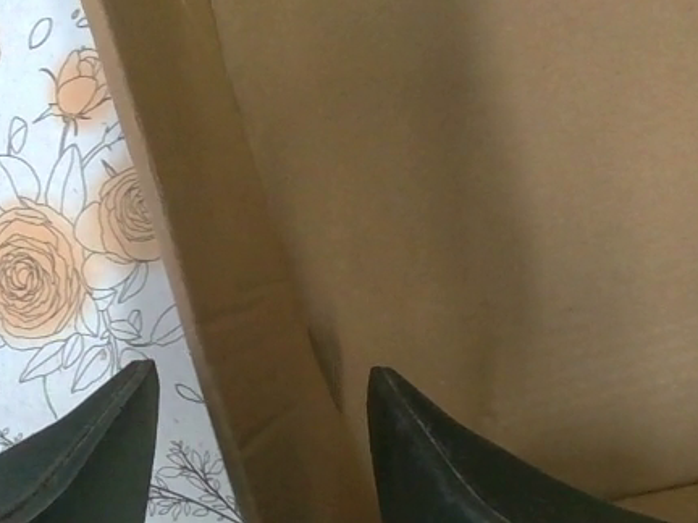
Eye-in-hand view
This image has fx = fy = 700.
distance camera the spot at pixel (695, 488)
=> The camera is 16.0cm from the spot at pixel (695, 488).
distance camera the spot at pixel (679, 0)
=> The camera is 16.0cm from the spot at pixel (679, 0).
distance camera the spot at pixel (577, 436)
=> The camera is 16.5cm from the spot at pixel (577, 436).
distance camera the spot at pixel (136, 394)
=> The camera is 11.9cm from the spot at pixel (136, 394).
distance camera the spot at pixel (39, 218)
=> The camera is 19.0cm from the spot at pixel (39, 218).
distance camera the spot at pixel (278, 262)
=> The camera is 16.9cm from the spot at pixel (278, 262).
